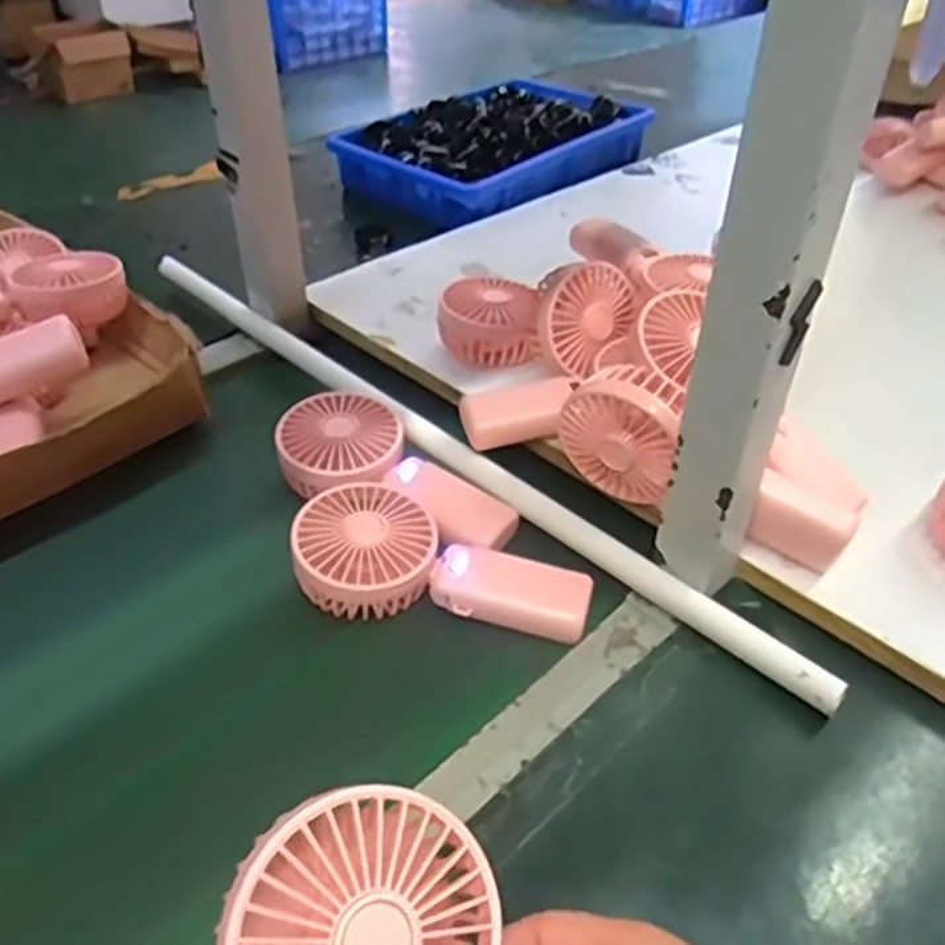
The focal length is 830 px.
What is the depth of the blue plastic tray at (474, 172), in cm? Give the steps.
Edges: (374, 201), (646, 108)
Physical size ≈ 34.5 cm
Size in the image = √((646 - 374)² + (201 - 108)²) = 287 px
Depth = focal length · physical size / size in the image = 830 · 34.5 / 287 = 99.8 cm
